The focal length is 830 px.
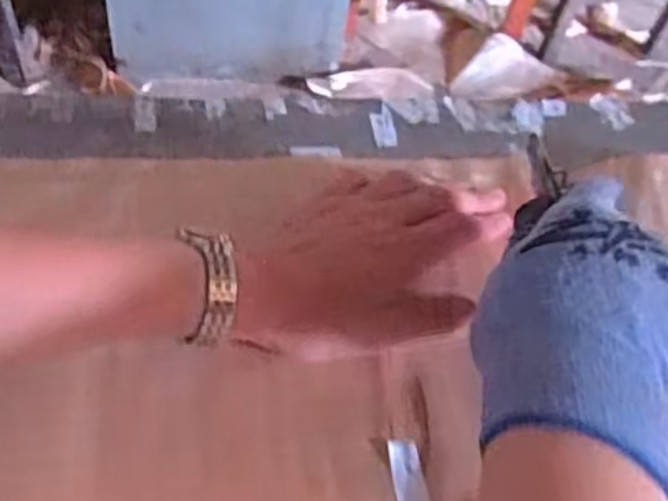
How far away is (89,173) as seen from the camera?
49.7 centimetres

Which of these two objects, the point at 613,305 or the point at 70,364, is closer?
the point at 613,305

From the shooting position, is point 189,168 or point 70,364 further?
point 189,168

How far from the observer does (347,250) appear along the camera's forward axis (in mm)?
431

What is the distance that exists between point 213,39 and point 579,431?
4.318 feet

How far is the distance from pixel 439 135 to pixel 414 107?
2.6 centimetres

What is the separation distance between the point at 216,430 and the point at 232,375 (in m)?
0.029

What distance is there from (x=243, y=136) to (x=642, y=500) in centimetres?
33.5

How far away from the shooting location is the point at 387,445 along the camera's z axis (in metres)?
0.405

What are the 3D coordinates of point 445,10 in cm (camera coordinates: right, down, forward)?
(21.2, -49.1, 179.8)

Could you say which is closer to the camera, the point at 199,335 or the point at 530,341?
the point at 530,341

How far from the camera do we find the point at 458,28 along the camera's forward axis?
5.687 ft

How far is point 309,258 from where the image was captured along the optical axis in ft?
1.387

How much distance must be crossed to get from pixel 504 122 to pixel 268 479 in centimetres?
28.8

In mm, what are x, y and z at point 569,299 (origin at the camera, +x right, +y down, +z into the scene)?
(85, 19, 340)

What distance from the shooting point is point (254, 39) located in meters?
1.495

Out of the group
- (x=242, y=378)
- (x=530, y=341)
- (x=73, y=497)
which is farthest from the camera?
(x=242, y=378)

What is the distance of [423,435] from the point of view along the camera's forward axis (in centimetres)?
41.4

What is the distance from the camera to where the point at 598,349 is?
0.321 meters

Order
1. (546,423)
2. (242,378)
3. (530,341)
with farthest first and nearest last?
(242,378), (530,341), (546,423)

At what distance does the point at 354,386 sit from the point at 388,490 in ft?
0.170

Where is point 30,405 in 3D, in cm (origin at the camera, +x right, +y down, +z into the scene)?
(-14.7, 7.6, 38.3)

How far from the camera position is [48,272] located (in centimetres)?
33.0
